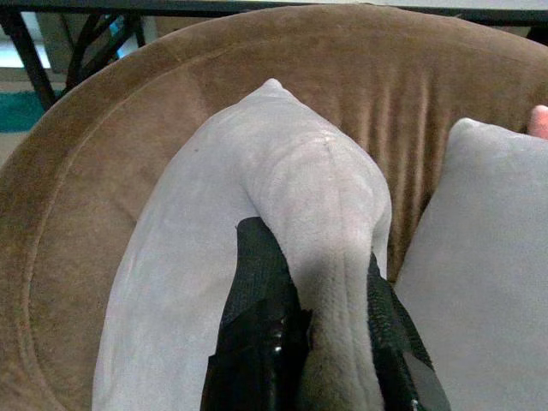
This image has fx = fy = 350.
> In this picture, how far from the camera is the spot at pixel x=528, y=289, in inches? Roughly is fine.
10
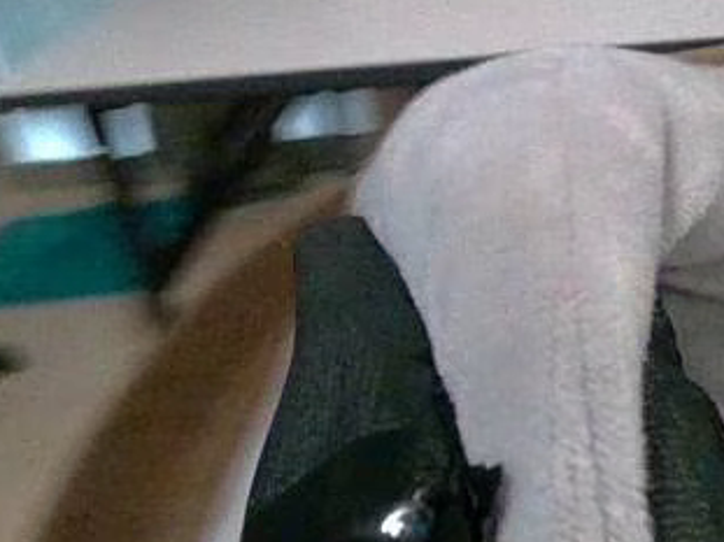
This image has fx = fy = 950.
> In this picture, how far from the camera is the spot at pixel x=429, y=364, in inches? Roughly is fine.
3
